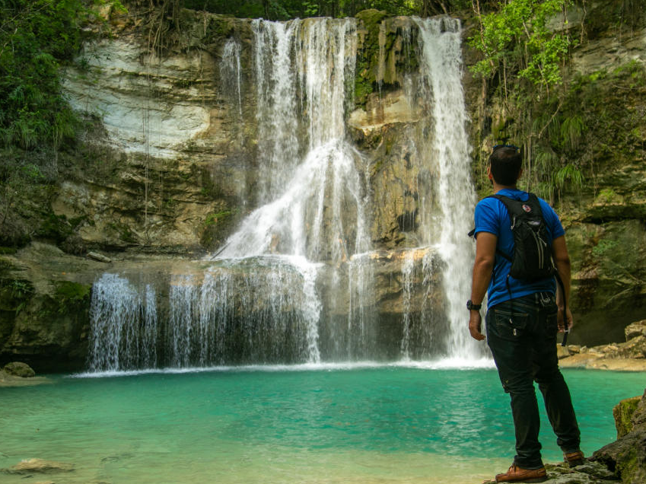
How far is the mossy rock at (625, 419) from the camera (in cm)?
369.5
